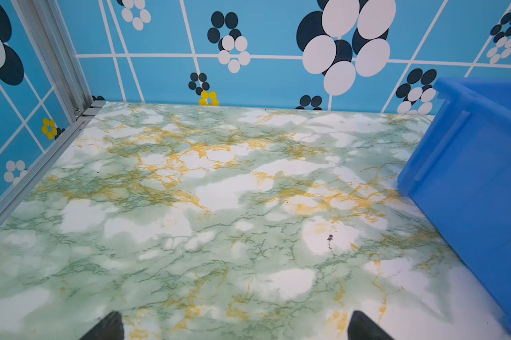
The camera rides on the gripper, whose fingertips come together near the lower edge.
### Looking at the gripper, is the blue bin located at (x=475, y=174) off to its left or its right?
right

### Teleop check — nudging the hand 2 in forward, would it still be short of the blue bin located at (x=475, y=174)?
yes

